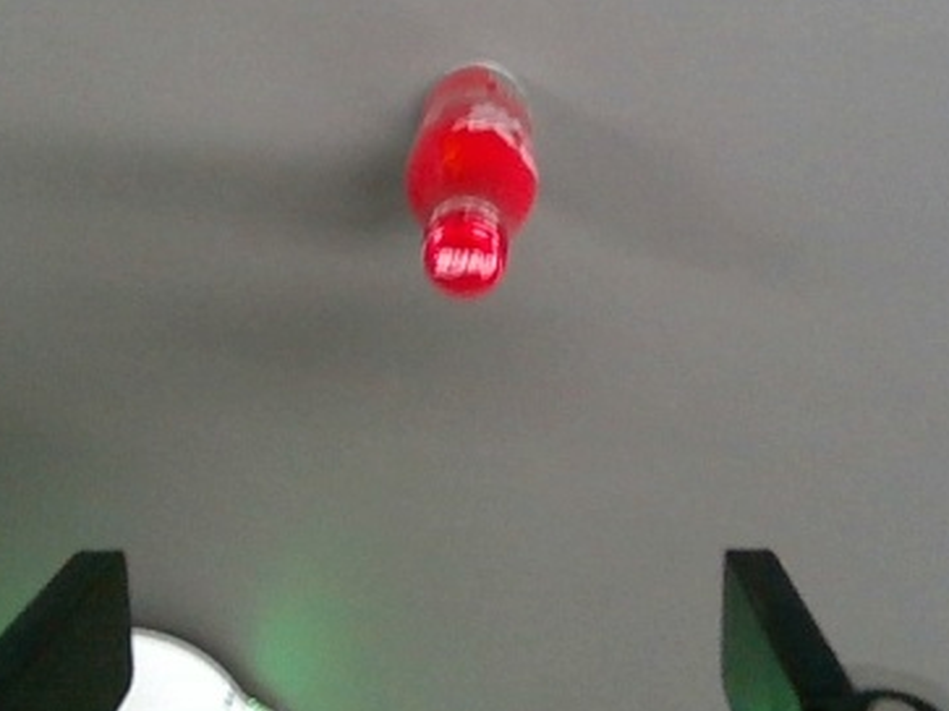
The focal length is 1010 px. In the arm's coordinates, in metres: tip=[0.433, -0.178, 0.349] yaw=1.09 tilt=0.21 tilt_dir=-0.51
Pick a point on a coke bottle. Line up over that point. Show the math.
Coke bottle: at (471, 173)
Where the gripper would land: (454, 165)
Offset right in the picture ≈ 0.006 m
Offset up in the picture ≈ -0.003 m
Picture right, in the arm's axes = (cos(yaw), sin(yaw)) = (cos(1.09), sin(1.09)) = (0.462, 0.887)
Picture up, in the arm's axes = (-sin(yaw), cos(yaw)) = (-0.887, 0.462)
Move = offset right · picture right + offset up · picture up = 0.006 · (0.462, 0.887) + (-0.003) · (-0.887, 0.462) = (0.005, 0.004) m
Goal = tip + move = (0.433, -0.178) + (0.005, 0.004) = (0.438, -0.174) m
Distance to move = √(0.005² + 0.004²) = 0.006 m
Lined up to begin with (within 0.02 m)? 0.006 < 0.02, so yes
